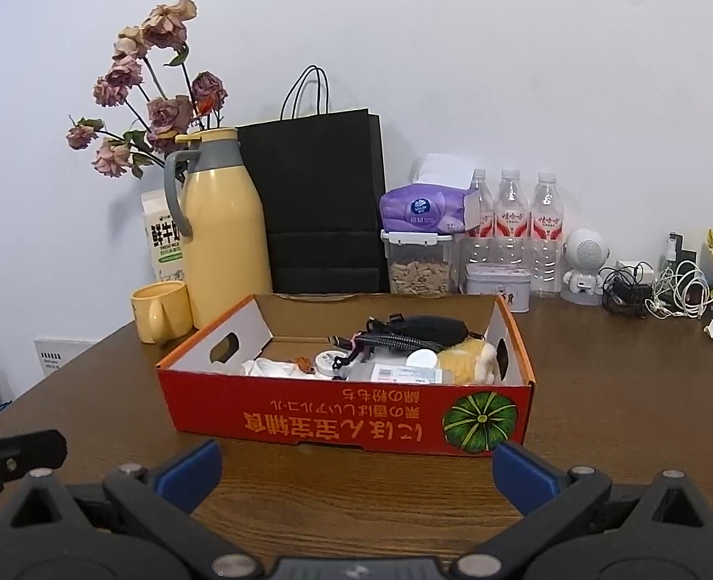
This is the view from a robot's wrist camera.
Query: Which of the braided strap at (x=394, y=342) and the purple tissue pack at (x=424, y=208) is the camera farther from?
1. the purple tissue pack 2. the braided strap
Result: 1. the purple tissue pack
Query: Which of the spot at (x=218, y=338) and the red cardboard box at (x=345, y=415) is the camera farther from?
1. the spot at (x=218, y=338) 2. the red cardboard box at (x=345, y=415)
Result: 1. the spot at (x=218, y=338)
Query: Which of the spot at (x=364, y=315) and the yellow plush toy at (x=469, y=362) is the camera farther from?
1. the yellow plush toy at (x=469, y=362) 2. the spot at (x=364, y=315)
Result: 2. the spot at (x=364, y=315)
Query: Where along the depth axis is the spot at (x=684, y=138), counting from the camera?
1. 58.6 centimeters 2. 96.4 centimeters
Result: 1. 58.6 centimeters
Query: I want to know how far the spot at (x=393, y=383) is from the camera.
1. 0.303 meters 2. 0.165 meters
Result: 1. 0.303 meters
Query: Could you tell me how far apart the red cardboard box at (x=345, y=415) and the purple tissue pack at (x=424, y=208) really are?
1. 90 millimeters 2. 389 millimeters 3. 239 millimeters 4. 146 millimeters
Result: 2. 389 millimeters
